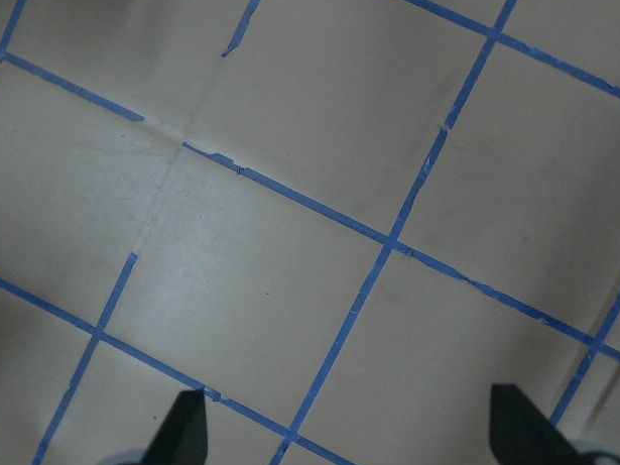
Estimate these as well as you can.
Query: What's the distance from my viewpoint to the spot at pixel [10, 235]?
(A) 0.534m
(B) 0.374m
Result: A
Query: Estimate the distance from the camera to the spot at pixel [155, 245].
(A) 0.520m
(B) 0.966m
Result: A
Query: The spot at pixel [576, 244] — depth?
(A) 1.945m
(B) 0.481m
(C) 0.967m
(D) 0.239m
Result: B
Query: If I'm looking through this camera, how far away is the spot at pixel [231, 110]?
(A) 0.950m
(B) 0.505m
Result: B
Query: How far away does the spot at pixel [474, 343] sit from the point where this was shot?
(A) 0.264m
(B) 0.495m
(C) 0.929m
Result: B
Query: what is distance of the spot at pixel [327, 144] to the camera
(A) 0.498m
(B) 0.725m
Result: A
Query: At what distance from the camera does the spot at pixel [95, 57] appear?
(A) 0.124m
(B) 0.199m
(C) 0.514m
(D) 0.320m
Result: C
